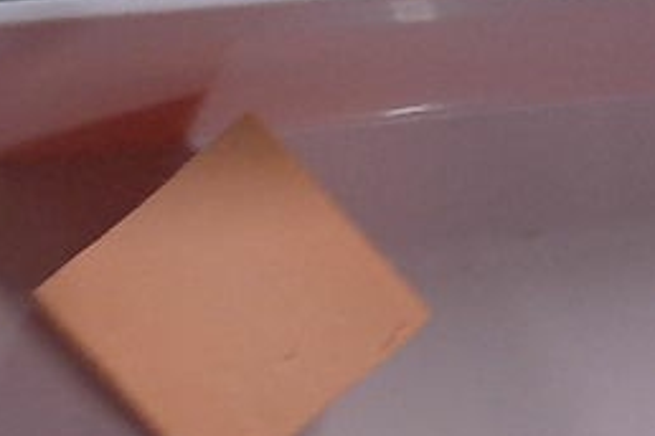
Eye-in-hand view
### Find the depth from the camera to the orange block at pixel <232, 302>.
10.3 in

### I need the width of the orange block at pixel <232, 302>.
2.6 in

